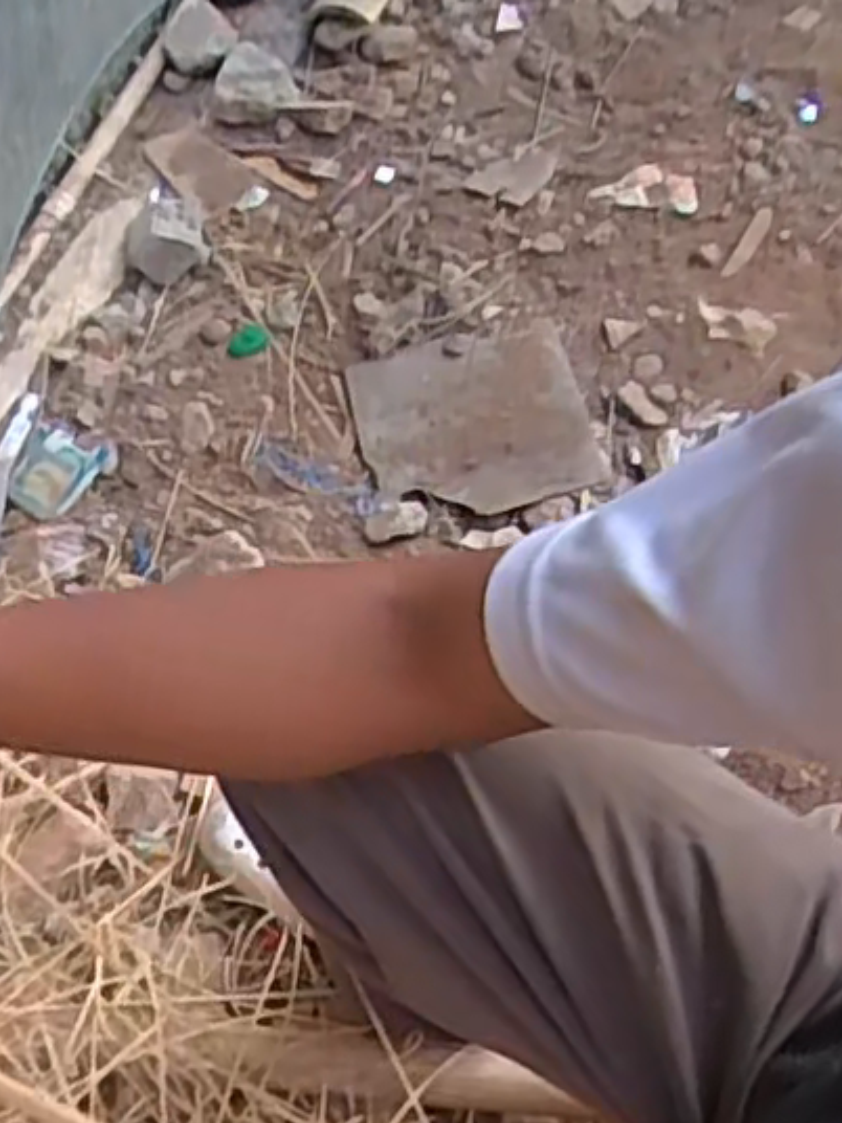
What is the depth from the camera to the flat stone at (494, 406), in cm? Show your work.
Edges: (363, 458), (583, 394)
Physical span across the view ≈ 21.8 cm
Span in pixels = √((583 − 363)² + (458 − 394)²) = 229 px
Focal length ≈ 1260 px
Depth = focal length × physical span ÷ span in pixels = 1260 × 21.8 ÷ 229 = 119.9 cm
